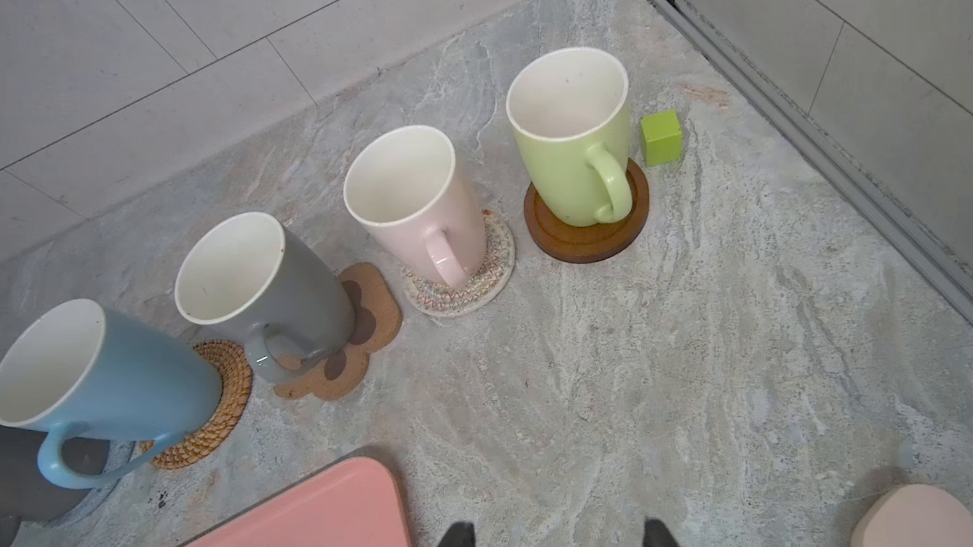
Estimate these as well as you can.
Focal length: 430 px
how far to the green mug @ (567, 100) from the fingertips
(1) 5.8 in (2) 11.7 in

2

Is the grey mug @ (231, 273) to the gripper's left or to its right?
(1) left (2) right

1

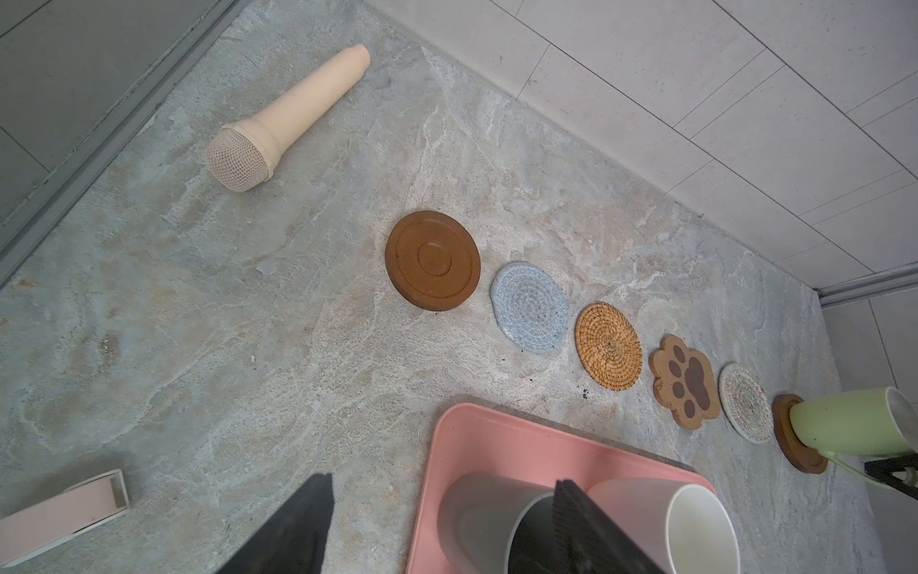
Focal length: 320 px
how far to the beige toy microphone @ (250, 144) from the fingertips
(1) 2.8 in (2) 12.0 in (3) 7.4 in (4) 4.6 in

2

